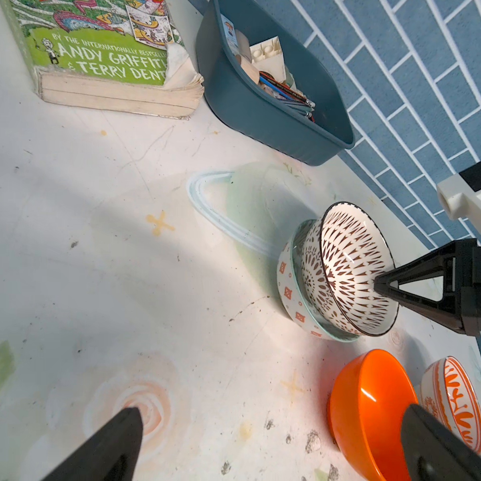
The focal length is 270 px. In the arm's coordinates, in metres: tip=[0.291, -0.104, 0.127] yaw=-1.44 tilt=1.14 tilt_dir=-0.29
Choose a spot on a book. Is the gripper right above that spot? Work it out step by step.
Book: at (103, 51)
Where the gripper would land: (147, 415)
Offset right in the picture ≈ -0.095 m
Offset up in the picture ≈ 0.232 m
Picture right, in the arm's axes = (cos(yaw), sin(yaw)) = (cos(-1.44), sin(-1.44)) = (0.130, -0.991)
Picture up, in the arm's axes = (-sin(yaw), cos(yaw)) = (0.991, 0.130)
Move = offset right × picture right + offset up × picture up = -0.095 × (0.130, -0.991) + 0.232 × (0.991, 0.130) = (0.218, 0.124) m
Target = tip + move = (0.291, -0.104) + (0.218, 0.124) = (0.509, 0.020) m
Distance to move = √(0.218² + 0.124²) = 0.251 m
Lined up (within 0.02 m)? 0.251 ≥ 0.02, so no
